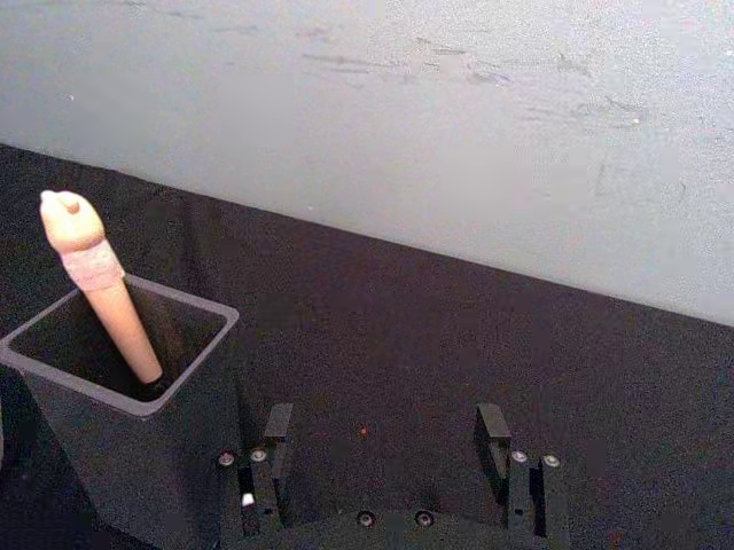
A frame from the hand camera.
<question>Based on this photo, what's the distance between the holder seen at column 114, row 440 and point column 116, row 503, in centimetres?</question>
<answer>Approx. 6.8 cm</answer>
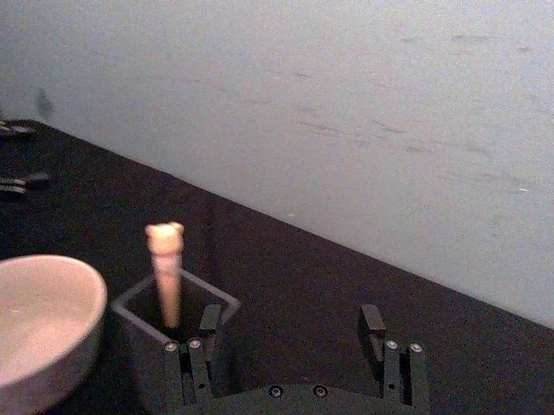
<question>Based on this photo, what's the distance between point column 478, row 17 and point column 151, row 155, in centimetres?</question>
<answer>Approx. 53.5 cm</answer>
